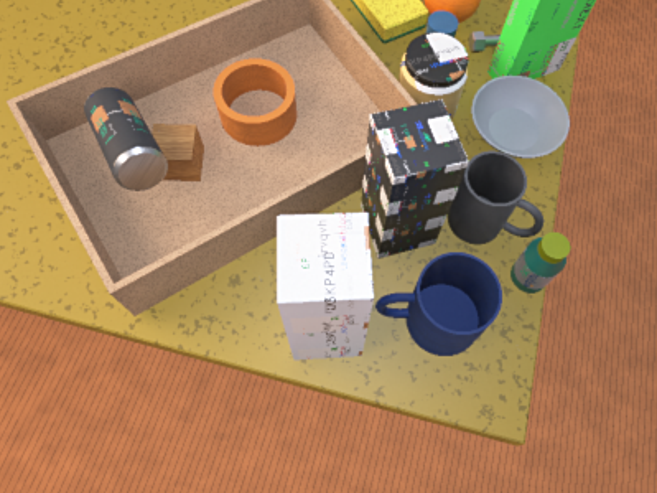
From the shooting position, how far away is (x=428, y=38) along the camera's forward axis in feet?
2.149

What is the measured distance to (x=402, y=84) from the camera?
67.3 centimetres

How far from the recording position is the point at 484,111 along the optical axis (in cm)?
71.8

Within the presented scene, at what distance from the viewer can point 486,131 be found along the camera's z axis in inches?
27.97

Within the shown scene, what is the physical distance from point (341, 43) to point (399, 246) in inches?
11.20

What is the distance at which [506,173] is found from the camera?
61.2cm

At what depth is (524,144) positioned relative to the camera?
2.319ft

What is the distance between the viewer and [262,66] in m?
0.695

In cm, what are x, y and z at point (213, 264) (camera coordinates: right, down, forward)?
(-12.3, 1.9, 63.1)

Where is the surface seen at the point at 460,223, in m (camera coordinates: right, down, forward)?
(0.150, -0.027, 0.633)

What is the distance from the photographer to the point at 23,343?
1.527 meters

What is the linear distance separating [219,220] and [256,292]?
0.098 meters

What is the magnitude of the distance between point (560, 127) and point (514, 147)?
0.063m

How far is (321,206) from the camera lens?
2.186 ft

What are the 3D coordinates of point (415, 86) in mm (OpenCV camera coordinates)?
(102, -187, 651)
